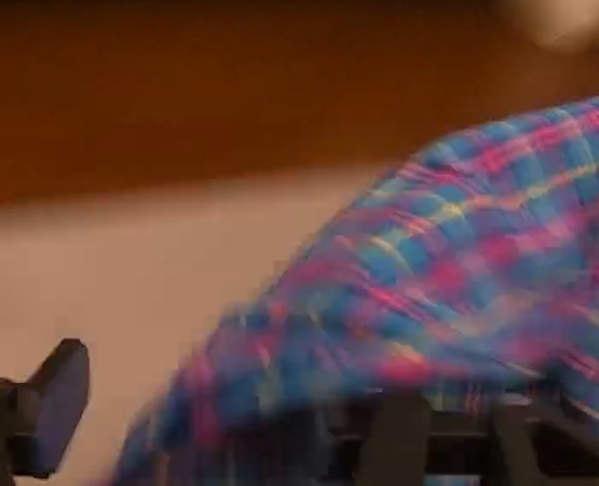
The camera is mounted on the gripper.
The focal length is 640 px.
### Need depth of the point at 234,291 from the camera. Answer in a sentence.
In this image, the depth of the point at 234,291 is roughly 346mm.

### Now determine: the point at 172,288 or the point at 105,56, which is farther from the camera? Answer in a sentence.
Comparing how far the point at 172,288 and the point at 105,56 are from the camera, the farther is the point at 105,56.

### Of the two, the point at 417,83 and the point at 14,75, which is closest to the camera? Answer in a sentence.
Comparing the point at 417,83 with the point at 14,75, the nearer to the camera is the point at 14,75.

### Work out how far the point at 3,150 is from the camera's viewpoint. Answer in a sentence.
The depth at the point at 3,150 is 915mm.

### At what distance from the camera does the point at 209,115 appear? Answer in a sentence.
The point at 209,115 appears at a camera distance of 1074mm.

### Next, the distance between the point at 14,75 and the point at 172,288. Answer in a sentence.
Going straight from the point at 14,75 to the point at 172,288 covers 877mm.

